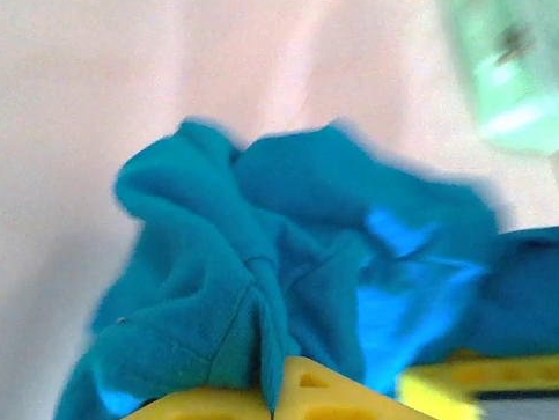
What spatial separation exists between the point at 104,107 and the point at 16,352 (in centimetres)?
15.0

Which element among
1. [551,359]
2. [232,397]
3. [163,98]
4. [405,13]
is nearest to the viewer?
[232,397]

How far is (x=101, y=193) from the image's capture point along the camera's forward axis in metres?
0.27

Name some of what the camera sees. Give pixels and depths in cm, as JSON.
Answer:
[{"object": "mint case", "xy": [527, 53], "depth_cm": 51.9}]

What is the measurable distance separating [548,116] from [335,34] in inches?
10.74

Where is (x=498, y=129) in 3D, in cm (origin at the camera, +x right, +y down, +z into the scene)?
(26.8, -9.9, 56.3)

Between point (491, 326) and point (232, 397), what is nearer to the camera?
point (232, 397)

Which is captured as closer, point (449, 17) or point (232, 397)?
point (232, 397)

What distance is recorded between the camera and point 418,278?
150 mm

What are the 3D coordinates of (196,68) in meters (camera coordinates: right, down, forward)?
(-0.061, -0.103, 0.332)

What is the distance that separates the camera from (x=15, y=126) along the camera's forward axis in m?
0.25

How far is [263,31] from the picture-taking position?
385mm

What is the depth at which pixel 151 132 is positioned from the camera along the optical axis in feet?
0.97

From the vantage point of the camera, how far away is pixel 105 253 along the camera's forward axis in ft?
0.84

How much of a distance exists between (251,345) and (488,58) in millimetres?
575

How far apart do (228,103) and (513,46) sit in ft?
1.24

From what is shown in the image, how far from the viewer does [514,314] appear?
14.9 cm

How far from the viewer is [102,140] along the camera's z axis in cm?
27.4
